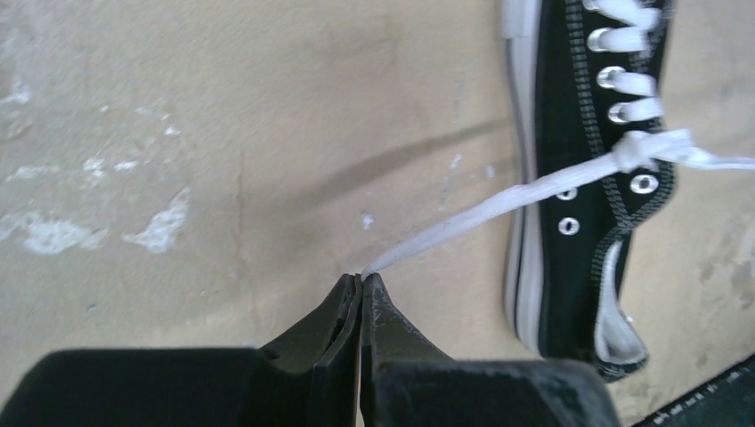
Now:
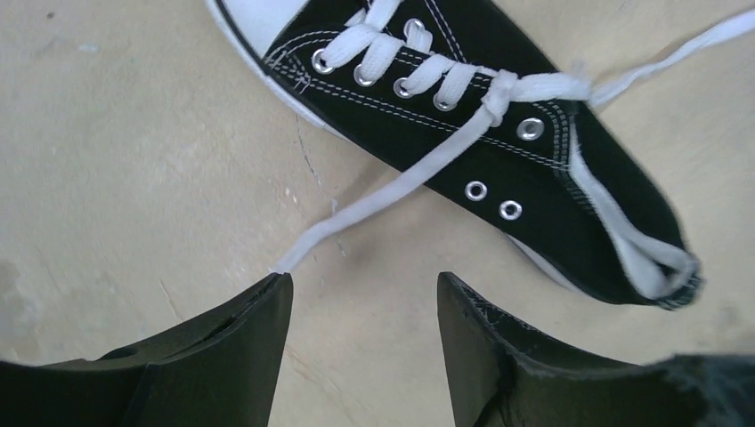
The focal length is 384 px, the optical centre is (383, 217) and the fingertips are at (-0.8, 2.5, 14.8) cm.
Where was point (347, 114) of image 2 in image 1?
[558, 88]
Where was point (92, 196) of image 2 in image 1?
out of view
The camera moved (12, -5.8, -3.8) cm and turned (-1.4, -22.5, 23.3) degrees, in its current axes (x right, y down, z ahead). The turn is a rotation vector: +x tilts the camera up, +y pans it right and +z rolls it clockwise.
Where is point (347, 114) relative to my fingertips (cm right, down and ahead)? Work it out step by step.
In image 1: (558, 88)
Lens distortion: small
Corrected for the turn = (558, 88) rotated by (1.4, 22.5, -23.3) degrees = (692, -73)
Disparity in x = 692 - 347 = 345 px
Pixels from centre = 692 - 383 = 309 px
Depth = (focal length · move right - pixels from centre · move ahead) / disparity = (384 · 12 - 309 · (-3.8)) / 345 = (4608 - (-1174.2)) / 345 = 5782.2 / 345 = 16.8 cm
Right of the camera = (x - centre x) · depth / focal length = (347 - 383) · 16.8 / 384 = -1.6 cm
Down from the camera = (y - centre y) · depth / focal length = (114 - 217) · 16.8 / 384 = -4.5 cm
Offset = (right, down, depth) - fingertips = (-1.6, -4.5, 16.8) - (-0.8, 2.5, 14.8) = (-0.8, -7.0, 2.0) cm
Between the fingers? no
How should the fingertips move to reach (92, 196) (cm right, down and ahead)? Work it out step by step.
In image 1: out of view, so can't triangulate
Depth by eye ≈ 19.4 cm
Right of the camera ≈ -14.9 cm
Down from the camera ≈ -1.1 cm
Offset = (right, down, depth) - fingertips = (-14.9, -1.1, 19.4) - (-0.8, 2.5, 14.8) = (-14.1, -3.6, 4.6) cm
Between the fingers? no
